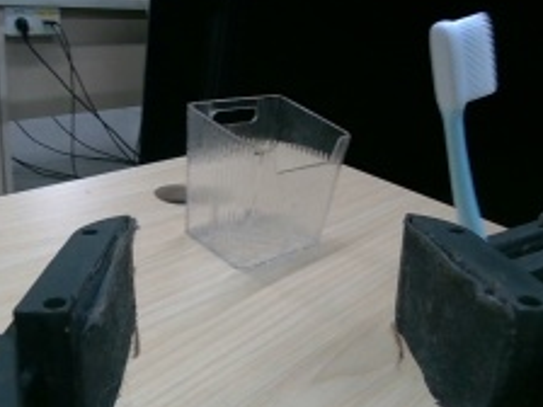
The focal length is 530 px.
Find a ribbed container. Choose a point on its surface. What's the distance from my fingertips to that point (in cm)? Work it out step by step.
Where the fingertips would meet: at (272, 250), depth: about 11.4 cm
Ribbed container: at (267, 178), depth: about 38.6 cm
Forward = object depth - fingertip depth = 38.6 - 11.4 = 27.2 cm
Right of the fingertips: about 2.0 cm
Down from the fingertips: about -3.5 cm
Distance = sqrt(forward^2 + right^2 + down^2) = sqrt(27.2^2 + 2.0^2 + (-3.5)^2) = 27.5 cm
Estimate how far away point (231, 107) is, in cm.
45.2
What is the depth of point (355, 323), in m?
0.38
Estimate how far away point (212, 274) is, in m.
0.42
